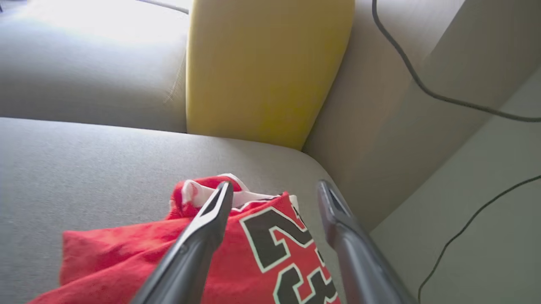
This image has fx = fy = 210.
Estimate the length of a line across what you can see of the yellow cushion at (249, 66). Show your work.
True size: about 28.9 cm
Edge pixels: (187, 61), (334, 75)
Apparent size = sqrt((334 - 187)^2 + (75 - 61)^2) = 148 px
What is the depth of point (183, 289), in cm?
6.1
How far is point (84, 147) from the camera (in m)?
0.30
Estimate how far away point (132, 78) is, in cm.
52.4
